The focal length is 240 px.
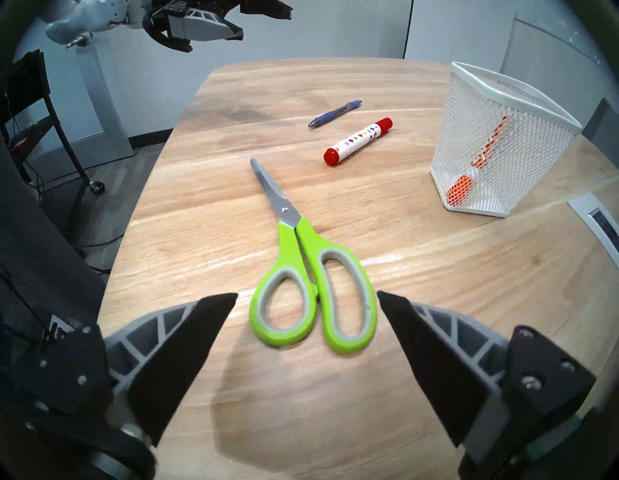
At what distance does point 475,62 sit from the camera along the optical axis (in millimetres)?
1746

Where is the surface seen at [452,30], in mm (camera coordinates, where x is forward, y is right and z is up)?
(1510, 1180, 1635)

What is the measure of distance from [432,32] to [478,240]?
2.224 metres

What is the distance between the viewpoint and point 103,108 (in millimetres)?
1382

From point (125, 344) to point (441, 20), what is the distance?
8.000 feet

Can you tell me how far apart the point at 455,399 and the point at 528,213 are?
0.254 meters

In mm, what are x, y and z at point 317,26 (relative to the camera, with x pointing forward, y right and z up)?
(1540, 81, 1538)

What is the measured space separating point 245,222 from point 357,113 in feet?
0.917

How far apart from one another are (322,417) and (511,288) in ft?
0.531

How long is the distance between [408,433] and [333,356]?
2.17 inches

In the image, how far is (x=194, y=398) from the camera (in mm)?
110

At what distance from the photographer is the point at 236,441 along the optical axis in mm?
98

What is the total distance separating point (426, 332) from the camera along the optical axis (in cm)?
7.8

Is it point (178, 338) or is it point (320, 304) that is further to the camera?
point (320, 304)

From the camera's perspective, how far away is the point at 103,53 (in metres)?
1.215

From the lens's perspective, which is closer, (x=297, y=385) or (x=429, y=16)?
(x=297, y=385)

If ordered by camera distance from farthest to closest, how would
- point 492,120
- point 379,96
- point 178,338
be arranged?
point 379,96 → point 492,120 → point 178,338

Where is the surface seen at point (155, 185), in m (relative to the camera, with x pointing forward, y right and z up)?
(0.231, -0.158, 0.050)

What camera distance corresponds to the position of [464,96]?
162 mm

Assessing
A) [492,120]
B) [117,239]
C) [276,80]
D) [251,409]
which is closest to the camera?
[251,409]

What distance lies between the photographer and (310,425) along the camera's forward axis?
0.104 meters

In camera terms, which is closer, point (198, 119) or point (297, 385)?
point (297, 385)

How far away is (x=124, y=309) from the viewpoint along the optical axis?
14.2cm
